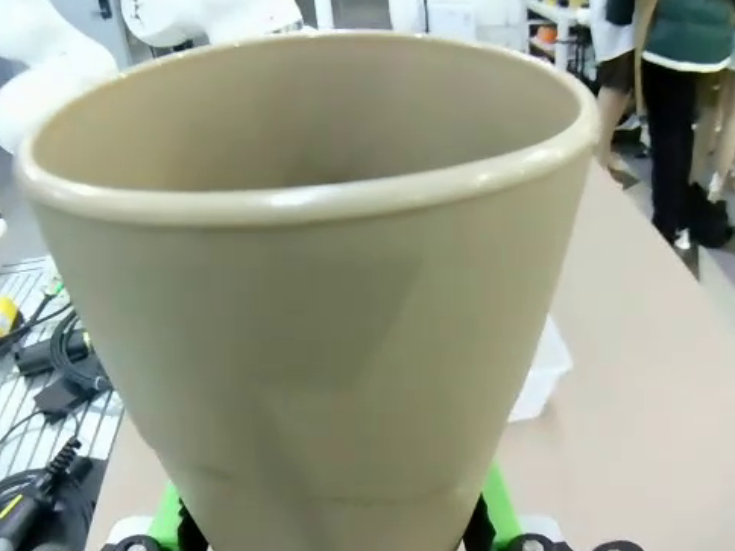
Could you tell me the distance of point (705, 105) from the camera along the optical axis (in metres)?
1.827

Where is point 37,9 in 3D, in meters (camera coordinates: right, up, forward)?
(-0.447, 0.378, 0.605)

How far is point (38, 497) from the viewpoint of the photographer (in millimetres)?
485

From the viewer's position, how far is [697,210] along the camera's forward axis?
194.5 cm

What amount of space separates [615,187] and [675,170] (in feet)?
4.310

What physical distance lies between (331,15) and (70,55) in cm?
331.8

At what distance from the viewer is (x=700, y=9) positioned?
1.357 metres

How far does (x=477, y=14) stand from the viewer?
3.641 metres

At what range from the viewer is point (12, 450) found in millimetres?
593

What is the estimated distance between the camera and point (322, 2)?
3541 millimetres

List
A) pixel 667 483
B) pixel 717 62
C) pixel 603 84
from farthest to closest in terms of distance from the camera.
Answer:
1. pixel 603 84
2. pixel 717 62
3. pixel 667 483

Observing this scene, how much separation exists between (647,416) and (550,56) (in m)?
2.873

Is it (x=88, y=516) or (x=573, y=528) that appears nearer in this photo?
(x=573, y=528)

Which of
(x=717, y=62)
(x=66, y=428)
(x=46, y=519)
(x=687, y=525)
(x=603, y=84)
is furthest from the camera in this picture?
(x=603, y=84)

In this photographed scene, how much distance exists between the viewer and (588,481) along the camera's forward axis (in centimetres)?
36.4

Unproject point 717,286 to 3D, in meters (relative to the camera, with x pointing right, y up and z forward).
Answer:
(1.326, -0.019, 1.801)

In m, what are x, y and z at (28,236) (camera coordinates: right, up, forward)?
(-1.800, 0.237, 2.556)

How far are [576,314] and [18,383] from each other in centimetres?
75.0

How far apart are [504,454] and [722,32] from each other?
1708mm

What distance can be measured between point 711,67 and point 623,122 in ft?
3.879

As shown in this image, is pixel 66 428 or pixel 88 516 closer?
pixel 88 516

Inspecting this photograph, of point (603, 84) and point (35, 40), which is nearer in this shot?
point (35, 40)

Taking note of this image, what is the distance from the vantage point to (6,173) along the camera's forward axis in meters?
3.409
